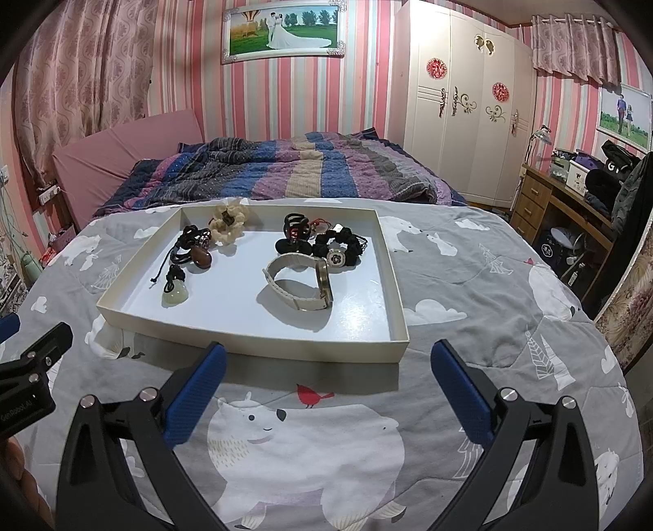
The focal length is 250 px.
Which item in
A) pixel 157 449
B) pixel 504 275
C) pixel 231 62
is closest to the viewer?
pixel 157 449

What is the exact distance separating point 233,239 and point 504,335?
1.195 ft

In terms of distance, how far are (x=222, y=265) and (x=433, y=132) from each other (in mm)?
2402

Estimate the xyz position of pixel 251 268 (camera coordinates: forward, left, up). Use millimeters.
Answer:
(306, 94, 1)

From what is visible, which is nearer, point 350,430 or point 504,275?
point 350,430

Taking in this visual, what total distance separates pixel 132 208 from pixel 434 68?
2.589m

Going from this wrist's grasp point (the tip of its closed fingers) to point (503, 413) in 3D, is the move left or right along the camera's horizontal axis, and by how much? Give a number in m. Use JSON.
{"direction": "right", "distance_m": 0.048}

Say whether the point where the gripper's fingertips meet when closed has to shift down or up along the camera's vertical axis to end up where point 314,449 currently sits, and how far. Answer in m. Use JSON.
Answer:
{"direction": "down", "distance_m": 0.094}

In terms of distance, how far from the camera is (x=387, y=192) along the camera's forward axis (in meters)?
1.078

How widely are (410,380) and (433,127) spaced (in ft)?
8.034

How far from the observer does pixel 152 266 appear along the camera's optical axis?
29.9 cm

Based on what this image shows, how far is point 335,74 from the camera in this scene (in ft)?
6.935

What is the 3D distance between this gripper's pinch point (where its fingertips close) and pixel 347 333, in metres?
0.110

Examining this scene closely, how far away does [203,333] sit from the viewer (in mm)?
191

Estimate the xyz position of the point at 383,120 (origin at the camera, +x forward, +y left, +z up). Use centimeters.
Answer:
(245.0, -63.8, 168.4)

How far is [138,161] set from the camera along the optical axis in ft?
4.335

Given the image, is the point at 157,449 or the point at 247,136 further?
the point at 247,136

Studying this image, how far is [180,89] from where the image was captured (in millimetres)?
1926

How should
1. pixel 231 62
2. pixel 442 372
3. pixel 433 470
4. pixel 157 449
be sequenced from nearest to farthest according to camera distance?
pixel 157 449 < pixel 442 372 < pixel 433 470 < pixel 231 62

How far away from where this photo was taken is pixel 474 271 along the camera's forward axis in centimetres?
31.4

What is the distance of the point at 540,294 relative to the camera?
0.276 m

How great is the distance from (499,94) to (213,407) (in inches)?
118.89

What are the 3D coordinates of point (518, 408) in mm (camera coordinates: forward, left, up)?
(47, -54, -40)

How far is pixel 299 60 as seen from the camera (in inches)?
78.63

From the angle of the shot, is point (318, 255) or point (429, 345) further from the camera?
point (318, 255)

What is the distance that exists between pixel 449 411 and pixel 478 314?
0.429ft

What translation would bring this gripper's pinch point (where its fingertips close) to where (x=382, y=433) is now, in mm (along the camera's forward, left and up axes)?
(28, -41, -89)
